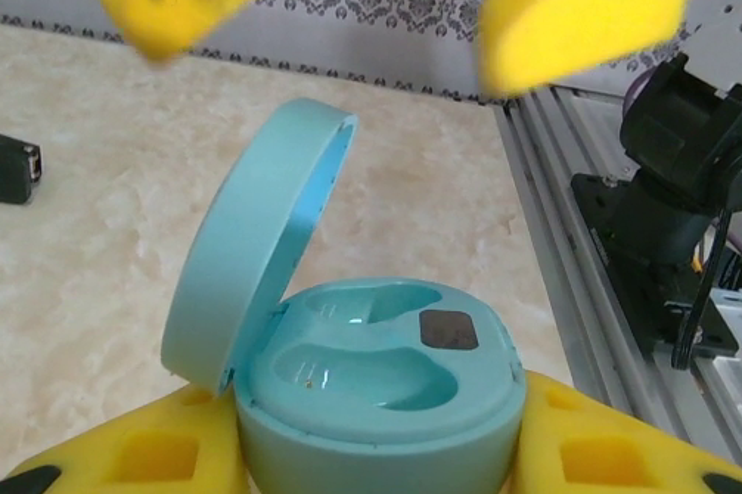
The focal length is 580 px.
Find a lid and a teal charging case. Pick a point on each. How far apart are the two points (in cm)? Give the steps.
Lid: at (260, 221), depth ≈ 6.5 cm
Teal charging case: at (378, 388), depth ≈ 7.5 cm
Gap in the image plane ≈ 2.6 cm
Depth gap = 7.5 - 6.5 = 1.0 cm
Straight-line distance = √(gap in the image plane² + depth gap²) = √(2.6² + 1.0²) = 2.8 cm
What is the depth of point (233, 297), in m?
0.067
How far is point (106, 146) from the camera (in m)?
0.459
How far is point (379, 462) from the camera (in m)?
0.062
